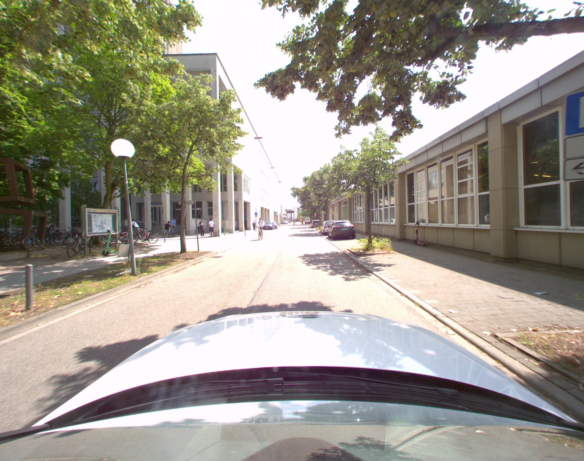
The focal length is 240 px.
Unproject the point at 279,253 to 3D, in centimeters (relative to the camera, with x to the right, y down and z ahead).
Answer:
(-56, 105, 1127)

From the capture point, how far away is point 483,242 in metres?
8.44

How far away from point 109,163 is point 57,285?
879 centimetres

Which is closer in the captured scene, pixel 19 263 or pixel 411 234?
pixel 19 263

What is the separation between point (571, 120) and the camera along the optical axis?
7.76ft

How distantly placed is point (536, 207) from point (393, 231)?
9.58m

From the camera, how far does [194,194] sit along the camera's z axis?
36.1 metres

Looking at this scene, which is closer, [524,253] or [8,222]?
[524,253]

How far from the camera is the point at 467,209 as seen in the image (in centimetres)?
957

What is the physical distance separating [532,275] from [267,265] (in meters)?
7.10

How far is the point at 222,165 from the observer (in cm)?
1271

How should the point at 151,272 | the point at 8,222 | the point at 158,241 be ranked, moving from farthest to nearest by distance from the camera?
the point at 8,222, the point at 158,241, the point at 151,272

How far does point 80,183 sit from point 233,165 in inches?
1104

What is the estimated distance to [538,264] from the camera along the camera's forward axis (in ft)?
21.6

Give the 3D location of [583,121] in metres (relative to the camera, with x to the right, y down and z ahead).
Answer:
(2.90, -1.08, 2.31)

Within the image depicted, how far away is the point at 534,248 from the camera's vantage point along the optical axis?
6593 mm

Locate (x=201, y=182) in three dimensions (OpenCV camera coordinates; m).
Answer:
(-5.04, -2.63, 13.39)

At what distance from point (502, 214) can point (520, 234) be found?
2.35 ft

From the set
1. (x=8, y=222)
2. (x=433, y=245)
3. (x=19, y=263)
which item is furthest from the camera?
(x=8, y=222)

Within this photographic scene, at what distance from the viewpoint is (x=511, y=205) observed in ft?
23.4

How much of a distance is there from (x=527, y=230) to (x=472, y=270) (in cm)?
210

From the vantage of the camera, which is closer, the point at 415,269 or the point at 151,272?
the point at 415,269

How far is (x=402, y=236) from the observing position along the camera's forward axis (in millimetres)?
14802
